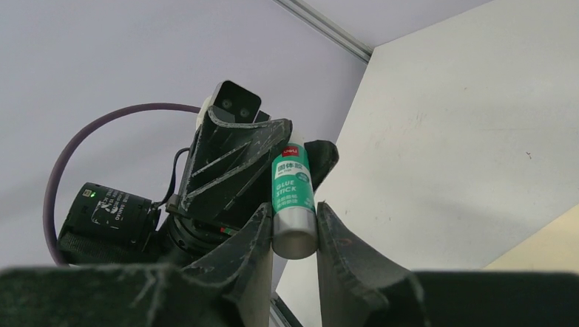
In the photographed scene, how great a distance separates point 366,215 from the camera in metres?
0.622

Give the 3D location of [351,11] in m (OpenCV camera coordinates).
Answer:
(0.150, -0.365, 0.767)

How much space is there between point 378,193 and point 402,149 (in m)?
0.097

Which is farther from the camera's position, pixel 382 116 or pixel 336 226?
pixel 382 116

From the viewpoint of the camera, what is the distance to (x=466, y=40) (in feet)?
1.893

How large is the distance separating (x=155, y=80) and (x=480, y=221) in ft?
2.236

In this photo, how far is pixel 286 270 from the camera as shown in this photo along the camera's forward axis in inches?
31.63

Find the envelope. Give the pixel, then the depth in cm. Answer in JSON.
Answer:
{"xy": [569, 242], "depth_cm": 32.3}

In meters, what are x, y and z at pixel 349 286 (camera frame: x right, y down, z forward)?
(0.011, 0.023, 0.059)

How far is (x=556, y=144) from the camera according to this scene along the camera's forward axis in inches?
14.69

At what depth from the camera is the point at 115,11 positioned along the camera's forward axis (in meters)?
0.689

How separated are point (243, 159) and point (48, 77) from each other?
668 mm

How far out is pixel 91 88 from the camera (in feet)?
2.217

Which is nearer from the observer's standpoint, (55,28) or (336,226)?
(336,226)

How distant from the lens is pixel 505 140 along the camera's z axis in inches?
17.00

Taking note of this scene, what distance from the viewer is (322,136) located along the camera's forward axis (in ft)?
2.838

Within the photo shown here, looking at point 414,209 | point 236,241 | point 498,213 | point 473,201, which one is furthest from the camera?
point 414,209

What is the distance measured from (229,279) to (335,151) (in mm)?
122
